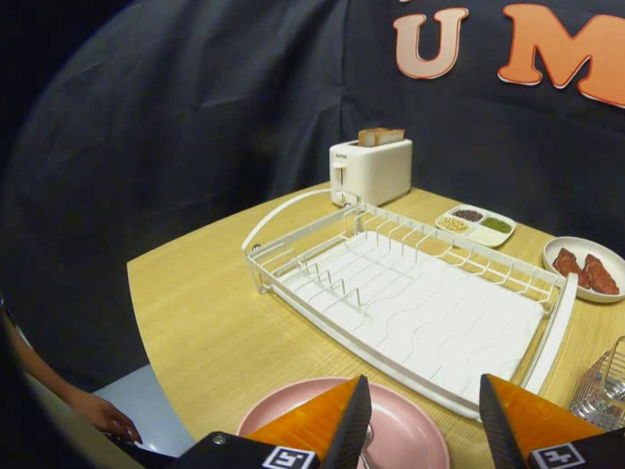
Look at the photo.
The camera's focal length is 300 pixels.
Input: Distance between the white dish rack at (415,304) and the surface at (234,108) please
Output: 34.3 inches
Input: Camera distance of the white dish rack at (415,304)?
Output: 14.1 inches
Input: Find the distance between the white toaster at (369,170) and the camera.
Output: 23.5 inches
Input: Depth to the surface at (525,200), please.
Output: 23.3 inches
